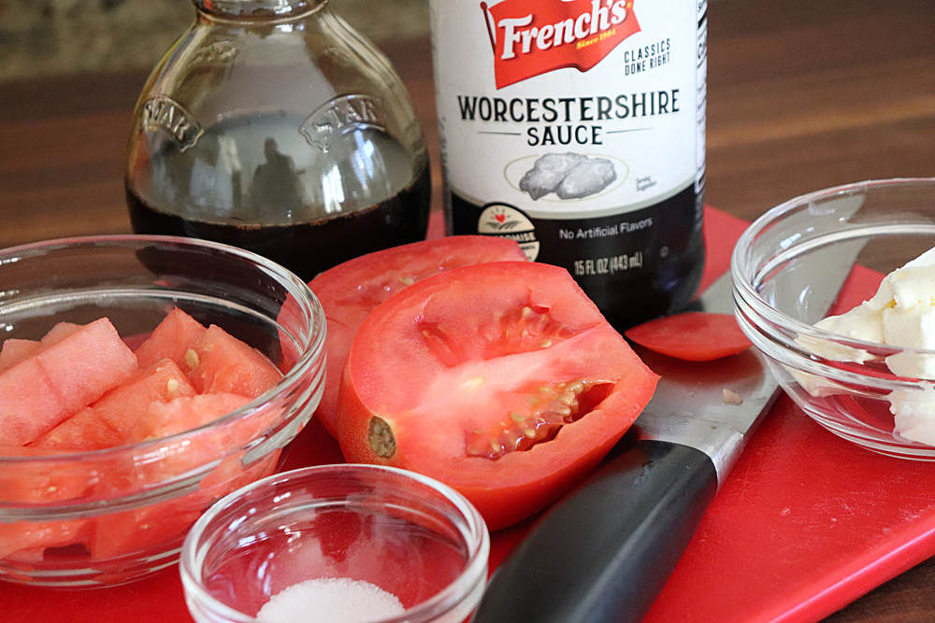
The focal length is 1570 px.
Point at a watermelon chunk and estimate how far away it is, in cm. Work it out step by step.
Location: (183, 415)
Opposite edges: (127, 435), (249, 398)
Apparent span = sqrt((249 - 127)**2 + (435 - 398)**2) = 127 px
Physical span ~ 2.7 cm
Depth = focal length * physical span / apparent span = 1570 * 2.7 / 127 = 33.4 cm
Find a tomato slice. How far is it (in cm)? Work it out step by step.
Location: (492, 385)
Opposite edges: (340, 388), (654, 385)
Apparent span = sqrt((654 - 340)**2 + (388 - 385)**2) = 314 px
Physical span ~ 7.2 cm
Depth = focal length * physical span / apparent span = 1570 * 7.2 / 314 = 36.0 cm
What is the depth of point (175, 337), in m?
0.378
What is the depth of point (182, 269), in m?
0.411
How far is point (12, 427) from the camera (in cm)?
34.7
